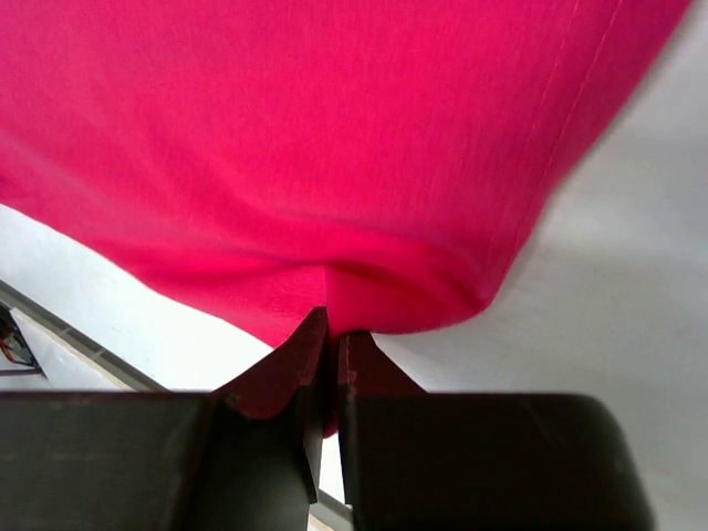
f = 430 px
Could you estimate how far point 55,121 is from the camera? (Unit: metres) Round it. Around 0.23 m
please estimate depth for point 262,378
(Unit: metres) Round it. Around 0.09 m
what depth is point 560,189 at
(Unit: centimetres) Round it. Around 11 cm
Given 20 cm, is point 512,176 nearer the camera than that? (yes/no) Yes
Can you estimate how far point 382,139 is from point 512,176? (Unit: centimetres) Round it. Around 4 cm
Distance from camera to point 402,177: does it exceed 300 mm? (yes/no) No
